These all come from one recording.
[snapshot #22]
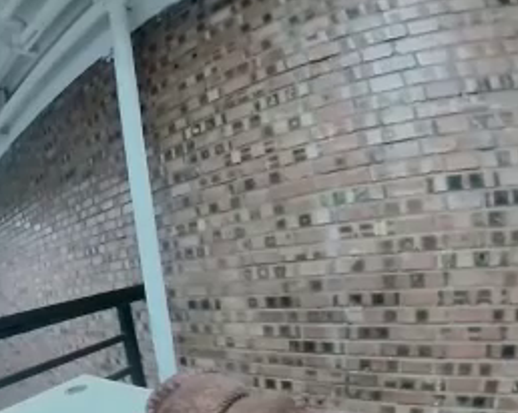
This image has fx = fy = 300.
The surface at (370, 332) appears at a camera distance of 1.02 meters.
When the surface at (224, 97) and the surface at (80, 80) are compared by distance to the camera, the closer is the surface at (224, 97).
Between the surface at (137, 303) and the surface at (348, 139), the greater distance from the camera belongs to the surface at (137, 303).
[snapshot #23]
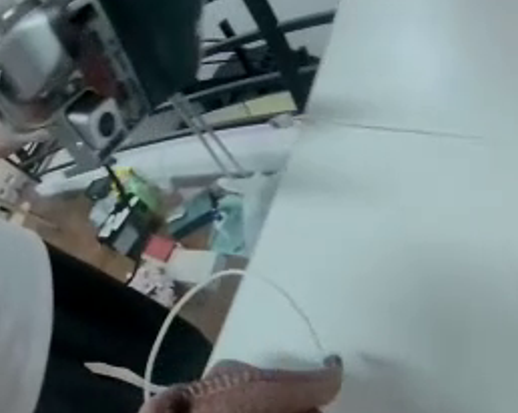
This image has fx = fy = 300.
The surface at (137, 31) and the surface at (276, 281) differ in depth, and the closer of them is the surface at (137, 31).
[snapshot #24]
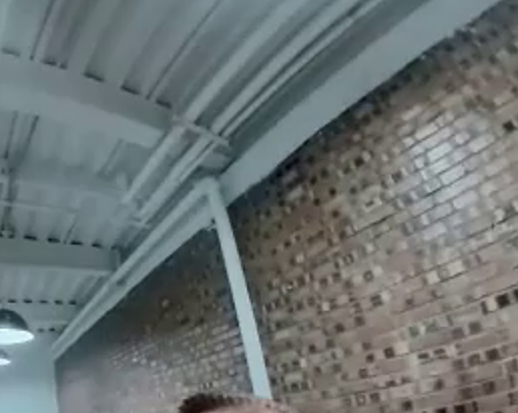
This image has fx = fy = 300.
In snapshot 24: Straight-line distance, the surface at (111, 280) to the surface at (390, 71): 2.91 meters.
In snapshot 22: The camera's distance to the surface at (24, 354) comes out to 2.13 meters.
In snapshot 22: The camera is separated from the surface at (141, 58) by 1.55 meters.
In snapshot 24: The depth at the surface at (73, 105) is 1.48 meters.
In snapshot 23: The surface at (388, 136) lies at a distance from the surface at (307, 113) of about 0.10 meters.
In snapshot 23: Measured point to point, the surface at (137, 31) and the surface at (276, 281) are 0.21 meters apart.
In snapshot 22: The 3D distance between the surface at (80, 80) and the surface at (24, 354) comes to 2.52 meters.
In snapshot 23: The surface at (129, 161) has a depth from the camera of 1.86 meters.
